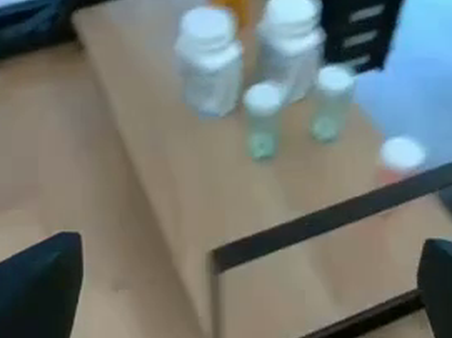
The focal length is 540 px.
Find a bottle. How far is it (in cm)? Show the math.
Pixel: (207, 44)
Edge pixels: (209, 7), (209, 115)
Span in the image = 115 − 7 = 108 px
Real span ≈ 8.8 cm
Depth = focal length × real span / span in the image = 540 × 8.8 / 108 = 44.0 cm
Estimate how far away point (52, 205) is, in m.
0.465
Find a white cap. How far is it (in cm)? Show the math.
Pixel: (401, 152)
Edge pixels: (381, 154), (424, 154)
Span in the image = 424 − 381 = 43 px
Real span ≈ 2.8 cm
Depth = focal length × real span / span in the image = 540 × 2.8 / 43 = 35.2 cm
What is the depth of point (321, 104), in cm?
41.2
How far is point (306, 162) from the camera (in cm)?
42.8
